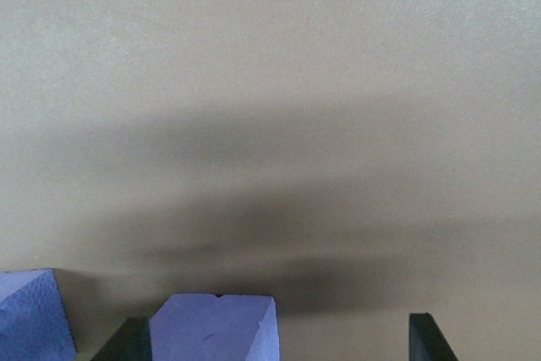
Compute the lateral displacement of the blue block at 8,339 from the center of the fingertips. Roughly is fine. left by 15 cm
How much more must the gripper move forward for its fingers to be level with the blue block at 8,339? Roughly is fine. 6 cm
Operator here: in the gripper camera, should I jog up or down to aim at the blue block at 8,339? down
